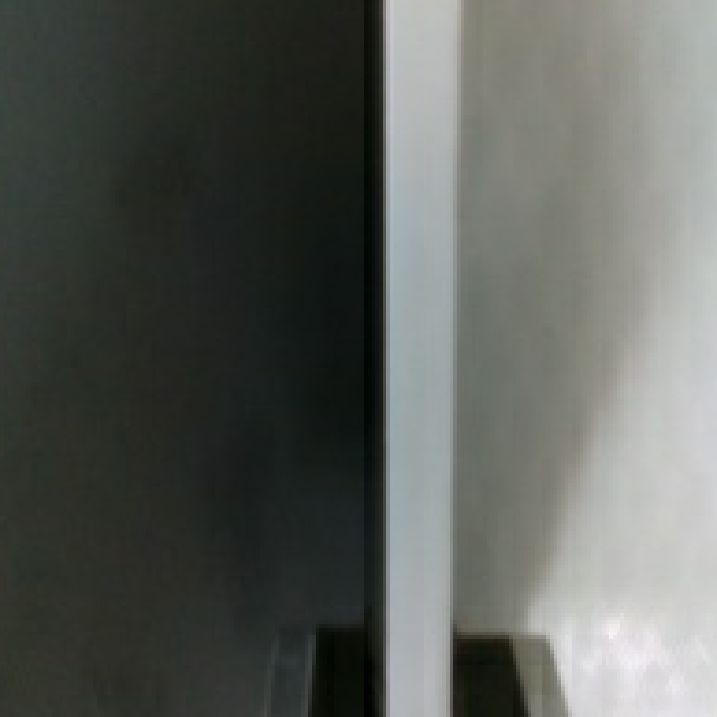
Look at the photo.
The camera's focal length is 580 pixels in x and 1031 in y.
- Estimate the real-world distance between the surface at <79, 202> and the surface at <336, 603>.
1: 6 cm
2: 11 cm
3: 2 cm
4: 3 cm
- 1
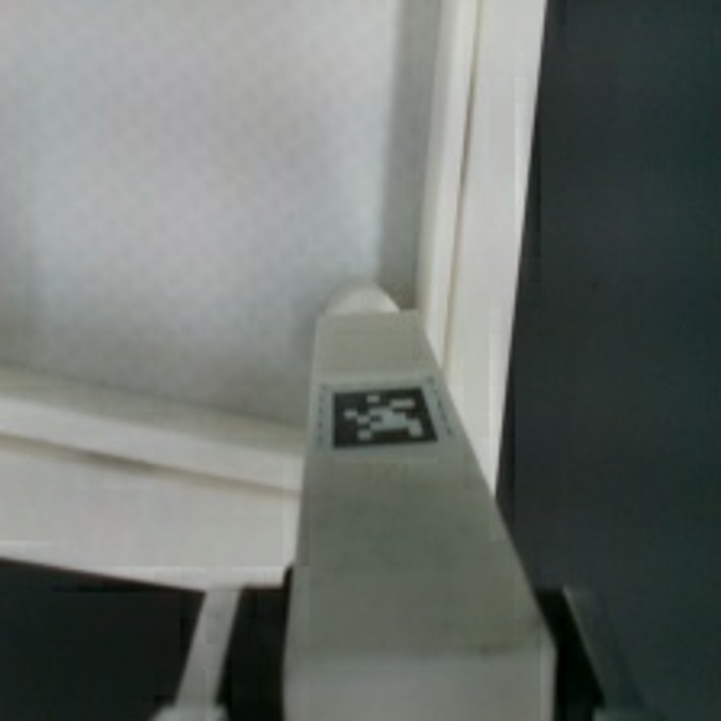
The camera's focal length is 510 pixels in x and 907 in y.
- Estimate the real-world distance between the surface at <371, 474> and the surface at <175, 638>.
1: 32 cm
2: 15 cm
- 2
